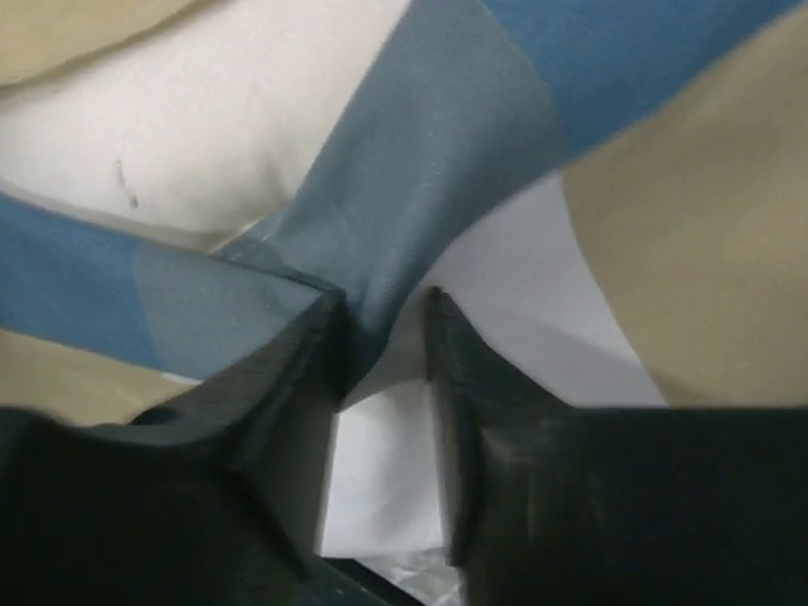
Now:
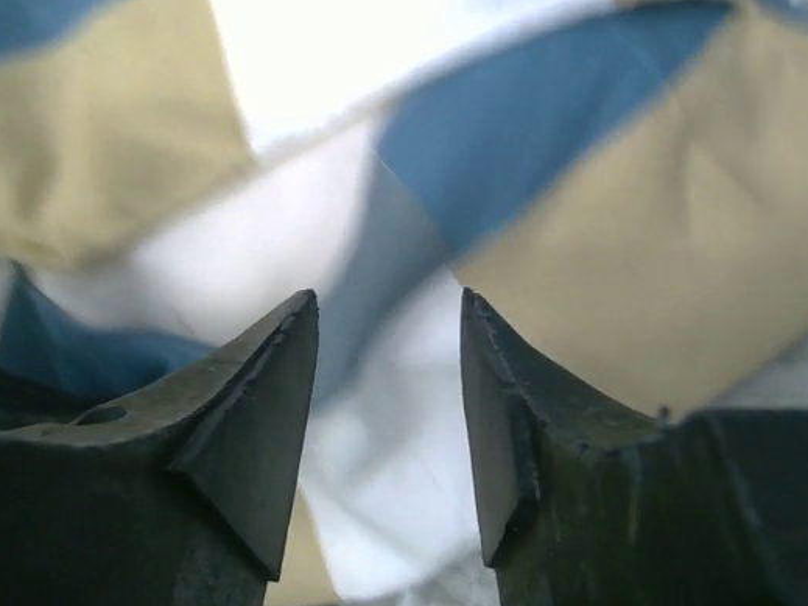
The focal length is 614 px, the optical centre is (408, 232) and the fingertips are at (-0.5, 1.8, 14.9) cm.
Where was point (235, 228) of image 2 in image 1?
[212, 66]
